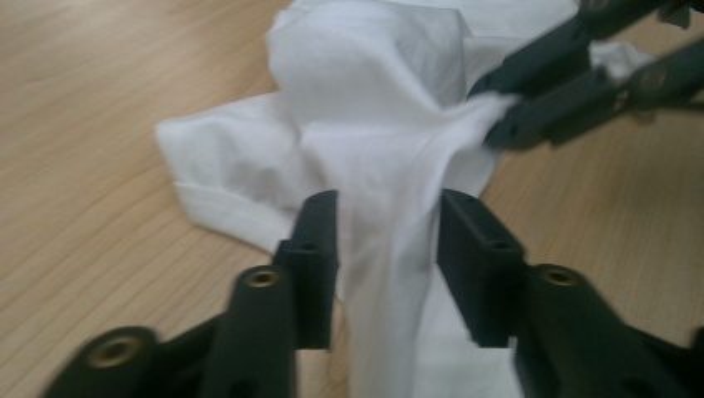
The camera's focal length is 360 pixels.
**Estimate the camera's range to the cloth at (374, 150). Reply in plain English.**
In camera coordinates, the cloth at (374, 150) has a depth of 13.1 cm.

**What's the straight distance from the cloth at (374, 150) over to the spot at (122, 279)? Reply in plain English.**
The direct distance between the cloth at (374, 150) and the spot at (122, 279) works out to 11.5 cm.

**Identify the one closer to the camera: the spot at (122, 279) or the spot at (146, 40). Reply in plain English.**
Between the spot at (122, 279) and the spot at (146, 40), the one more in the foreground is the spot at (122, 279).

